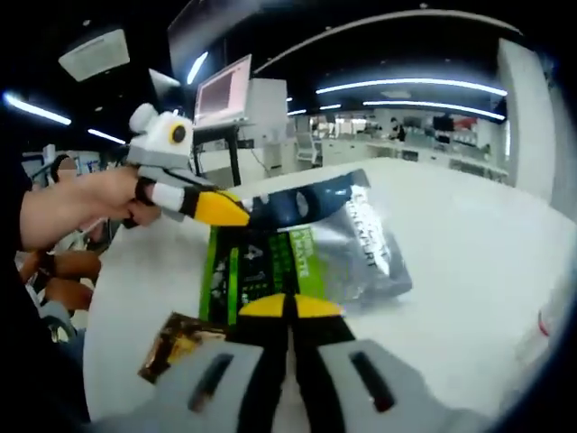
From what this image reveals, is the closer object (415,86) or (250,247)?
(250,247)

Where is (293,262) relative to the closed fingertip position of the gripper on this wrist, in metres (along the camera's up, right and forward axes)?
(0.018, -0.007, 0.018)

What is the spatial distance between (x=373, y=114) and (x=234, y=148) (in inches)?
192.77

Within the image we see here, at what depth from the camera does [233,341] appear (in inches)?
2.54

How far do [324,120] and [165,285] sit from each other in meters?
5.533

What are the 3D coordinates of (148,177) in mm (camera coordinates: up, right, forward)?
(40, -147, 159)

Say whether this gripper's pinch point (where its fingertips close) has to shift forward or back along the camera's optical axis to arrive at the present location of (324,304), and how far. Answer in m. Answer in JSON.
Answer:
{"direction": "back", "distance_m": 0.031}

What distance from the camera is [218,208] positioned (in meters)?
0.164

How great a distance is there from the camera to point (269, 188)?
0.453 meters

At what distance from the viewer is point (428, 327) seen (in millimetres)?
93

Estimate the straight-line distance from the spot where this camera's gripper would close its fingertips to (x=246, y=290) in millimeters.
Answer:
44

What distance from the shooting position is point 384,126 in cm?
417.3

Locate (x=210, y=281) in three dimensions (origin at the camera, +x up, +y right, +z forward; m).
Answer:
(-0.058, -0.066, 0.147)

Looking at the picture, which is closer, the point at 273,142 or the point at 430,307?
the point at 430,307

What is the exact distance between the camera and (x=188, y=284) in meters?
0.162

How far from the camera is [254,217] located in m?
0.174

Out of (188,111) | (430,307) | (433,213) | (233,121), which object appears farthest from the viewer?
(188,111)

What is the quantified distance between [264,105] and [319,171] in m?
4.303

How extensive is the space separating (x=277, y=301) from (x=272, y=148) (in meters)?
4.502

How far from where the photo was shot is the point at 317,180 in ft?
1.602

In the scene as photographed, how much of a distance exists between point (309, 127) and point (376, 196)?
530.4 centimetres

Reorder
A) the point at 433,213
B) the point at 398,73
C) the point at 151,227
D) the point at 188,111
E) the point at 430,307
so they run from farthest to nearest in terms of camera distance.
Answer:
the point at 398,73, the point at 188,111, the point at 151,227, the point at 433,213, the point at 430,307

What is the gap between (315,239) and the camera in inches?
6.00

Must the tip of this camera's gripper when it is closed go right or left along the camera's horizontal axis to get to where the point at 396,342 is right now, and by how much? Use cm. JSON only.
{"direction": "right", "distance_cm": 6.3}

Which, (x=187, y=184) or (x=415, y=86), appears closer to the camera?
(x=187, y=184)

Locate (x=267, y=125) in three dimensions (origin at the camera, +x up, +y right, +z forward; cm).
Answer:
(212.4, -48.0, 418.2)

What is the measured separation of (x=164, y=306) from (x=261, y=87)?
16.304 feet
